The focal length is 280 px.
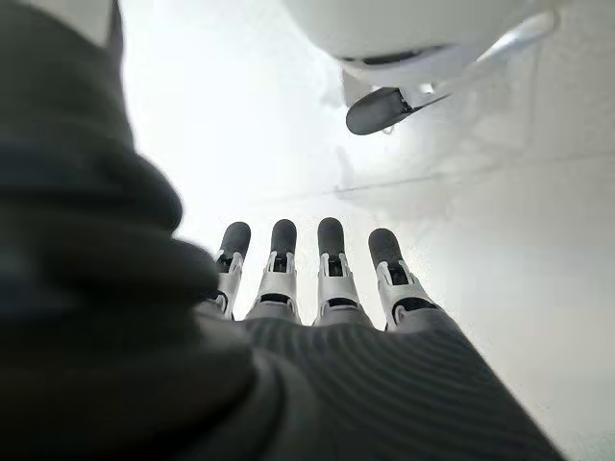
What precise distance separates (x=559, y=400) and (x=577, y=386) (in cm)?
3.9

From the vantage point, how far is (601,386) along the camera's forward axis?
406 mm

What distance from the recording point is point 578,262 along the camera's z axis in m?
0.404

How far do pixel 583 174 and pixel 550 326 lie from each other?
23.5 cm

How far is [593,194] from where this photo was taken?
14.85 inches

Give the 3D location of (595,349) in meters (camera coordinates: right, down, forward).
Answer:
(0.459, 0.171, 0.406)

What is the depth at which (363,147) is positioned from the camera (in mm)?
505

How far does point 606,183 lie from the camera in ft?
1.194

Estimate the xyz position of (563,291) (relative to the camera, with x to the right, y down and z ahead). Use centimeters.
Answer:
(42.0, 8.8, 42.3)

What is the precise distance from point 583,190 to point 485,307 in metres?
0.227

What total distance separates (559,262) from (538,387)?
21.8 centimetres

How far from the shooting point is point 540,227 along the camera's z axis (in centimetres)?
42.7

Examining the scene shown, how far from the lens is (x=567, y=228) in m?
0.405

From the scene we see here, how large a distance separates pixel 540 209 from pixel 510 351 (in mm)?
247

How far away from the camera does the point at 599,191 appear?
372mm

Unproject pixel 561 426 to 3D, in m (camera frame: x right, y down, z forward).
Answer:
(0.456, 0.318, 0.450)

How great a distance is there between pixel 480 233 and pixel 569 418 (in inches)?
12.86

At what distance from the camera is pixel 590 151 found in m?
0.365
